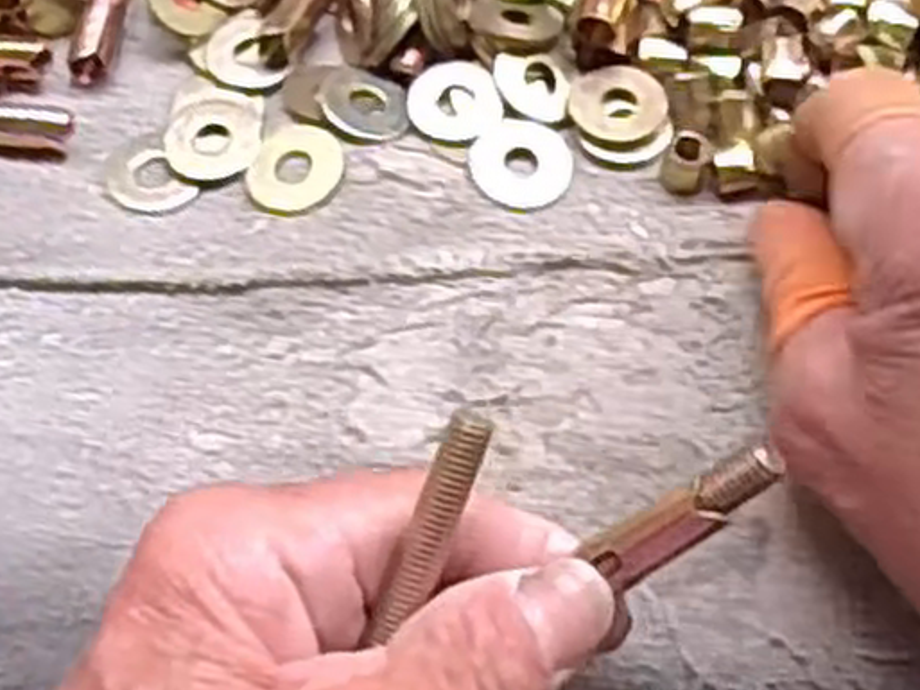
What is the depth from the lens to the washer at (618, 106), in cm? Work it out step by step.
Opposite edges: (567, 106), (669, 106)
True size parallel to the image plane ~ 2.3 cm
Size in the image = 669 - 567 = 102 px
Focal length ~ 1350 px
Depth = focal length * true size / size in the image = 1350 * 2.3 / 102 = 30.4 cm
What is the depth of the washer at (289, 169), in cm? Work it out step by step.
Opposite edges: (245, 174), (345, 173)
True size parallel to the image plane ~ 2.2 cm
Size in the image = sqrt((345 - 245)**2 + (174 - 173)**2) = 100 px
Depth = focal length * true size / size in the image = 1350 * 2.2 / 100 = 29.7 cm
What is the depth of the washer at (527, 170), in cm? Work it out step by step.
Opposite edges: (466, 164), (574, 164)
True size parallel to the image plane ~ 2.4 cm
Size in the image = 574 - 466 = 108 px
Depth = focal length * true size / size in the image = 1350 * 2.4 / 108 = 30.0 cm
